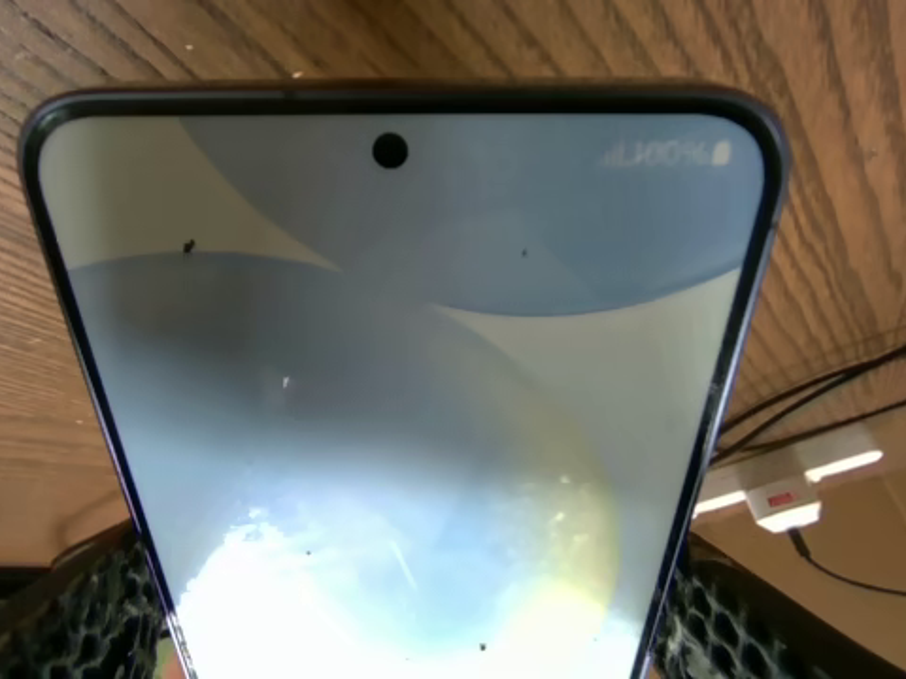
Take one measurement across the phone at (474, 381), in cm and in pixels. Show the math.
True span ≈ 7.5 cm
Endpoints: (88, 379), (731, 383)
Apparent span = √((731 − 88)² + (383 − 379)²) = 643 px
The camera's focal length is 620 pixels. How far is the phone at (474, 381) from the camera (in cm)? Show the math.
Distance = focal length × true span ÷ apparent span = 620 × 7.5 ÷ 643 = 7.2 cm
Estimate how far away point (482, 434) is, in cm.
7.5
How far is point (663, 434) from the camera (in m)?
0.074
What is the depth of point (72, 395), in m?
0.206
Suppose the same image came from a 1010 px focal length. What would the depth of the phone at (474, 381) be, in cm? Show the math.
Distance = focal length × true span ÷ apparent span = 1010 × 7.5 ÷ 643 = 11.8 cm
